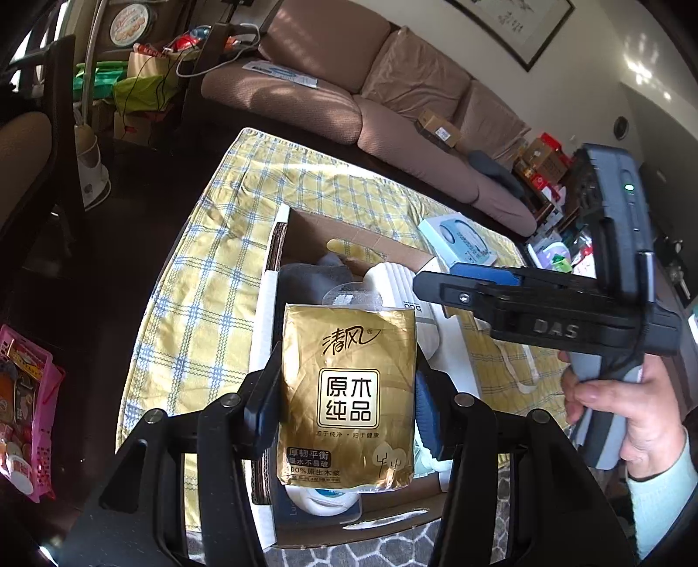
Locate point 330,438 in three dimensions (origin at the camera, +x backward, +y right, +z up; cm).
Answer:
(-8.4, -0.6, -5.6)

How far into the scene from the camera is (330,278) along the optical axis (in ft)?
0.683

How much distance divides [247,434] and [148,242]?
804 mm

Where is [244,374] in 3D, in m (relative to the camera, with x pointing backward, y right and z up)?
(-0.187, -0.078, -0.072)

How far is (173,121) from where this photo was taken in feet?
2.581

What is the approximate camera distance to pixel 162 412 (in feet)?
0.210

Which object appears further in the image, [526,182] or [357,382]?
[526,182]

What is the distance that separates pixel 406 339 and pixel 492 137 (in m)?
1.818

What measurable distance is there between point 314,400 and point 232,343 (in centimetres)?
13.4

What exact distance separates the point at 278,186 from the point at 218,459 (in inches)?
13.94

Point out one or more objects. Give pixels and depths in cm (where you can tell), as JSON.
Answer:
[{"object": "gold tissue pack", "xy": [349, 349], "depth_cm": 9.9}, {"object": "pink basket", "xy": [31, 415]}, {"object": "open cardboard box", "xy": [306, 227], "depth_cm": 25.1}]

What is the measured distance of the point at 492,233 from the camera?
68.0 cm

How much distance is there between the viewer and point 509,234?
135.6 cm

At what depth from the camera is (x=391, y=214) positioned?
43.4 centimetres

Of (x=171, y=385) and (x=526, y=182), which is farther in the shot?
(x=526, y=182)

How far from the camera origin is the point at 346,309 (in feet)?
0.351

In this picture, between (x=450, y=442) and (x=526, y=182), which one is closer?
(x=450, y=442)

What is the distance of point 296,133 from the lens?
0.843 metres
